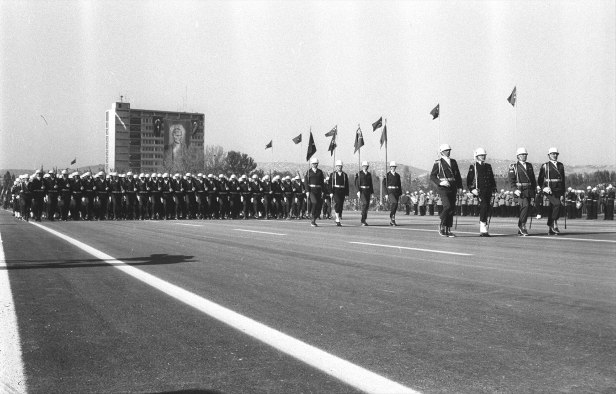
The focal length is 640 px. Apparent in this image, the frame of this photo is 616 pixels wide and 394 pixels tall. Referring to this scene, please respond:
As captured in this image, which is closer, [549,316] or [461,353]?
[461,353]

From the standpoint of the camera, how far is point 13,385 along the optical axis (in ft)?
12.3

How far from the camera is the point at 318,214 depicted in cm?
2369

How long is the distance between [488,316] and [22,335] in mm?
3888

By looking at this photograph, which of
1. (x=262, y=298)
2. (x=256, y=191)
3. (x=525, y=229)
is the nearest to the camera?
(x=262, y=298)

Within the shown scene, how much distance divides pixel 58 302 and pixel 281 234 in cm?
1019

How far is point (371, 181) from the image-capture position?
23.4 m

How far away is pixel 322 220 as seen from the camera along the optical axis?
2844 cm

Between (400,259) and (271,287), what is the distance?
10.8 feet

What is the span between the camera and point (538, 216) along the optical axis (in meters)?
19.4

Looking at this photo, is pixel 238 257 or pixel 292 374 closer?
pixel 292 374

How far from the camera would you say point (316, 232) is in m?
17.5

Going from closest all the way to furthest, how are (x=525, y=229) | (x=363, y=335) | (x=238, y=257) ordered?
(x=363, y=335)
(x=238, y=257)
(x=525, y=229)

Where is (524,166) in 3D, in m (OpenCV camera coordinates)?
(5.38, -0.76, 15.80)

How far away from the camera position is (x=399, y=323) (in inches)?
210

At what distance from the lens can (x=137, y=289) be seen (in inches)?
280

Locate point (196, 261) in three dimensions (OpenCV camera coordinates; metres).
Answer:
(-1.75, 1.01, 9.97)

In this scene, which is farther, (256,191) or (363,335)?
(256,191)

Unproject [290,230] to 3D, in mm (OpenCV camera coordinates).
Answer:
(-505, 977, 18641)

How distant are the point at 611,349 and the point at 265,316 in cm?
278

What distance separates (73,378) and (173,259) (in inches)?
251

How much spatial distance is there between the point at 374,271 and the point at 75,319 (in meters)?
4.21

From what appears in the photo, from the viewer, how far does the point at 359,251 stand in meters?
11.4
